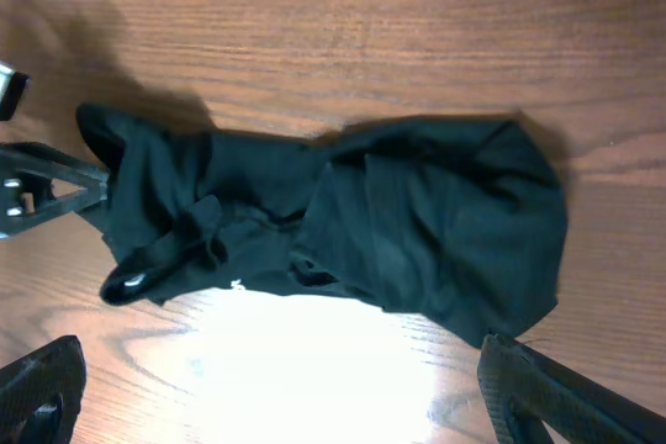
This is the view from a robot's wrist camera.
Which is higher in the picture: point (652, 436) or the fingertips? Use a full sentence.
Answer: In the picture, the fingertips appear higher than point (652, 436).
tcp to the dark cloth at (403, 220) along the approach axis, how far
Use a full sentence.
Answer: The axial distance from the jaws to the dark cloth at (403, 220) is 19.9 cm.
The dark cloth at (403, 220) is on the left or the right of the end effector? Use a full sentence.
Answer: To line up with the dark cloth at (403, 220), the gripper must shift right.
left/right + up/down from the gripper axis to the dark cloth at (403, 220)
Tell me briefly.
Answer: Move 9.1 cm right and 5.2 cm down.
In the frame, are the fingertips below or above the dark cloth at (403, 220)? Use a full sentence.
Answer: The fingertips appear below the dark cloth at (403, 220) in the frame.
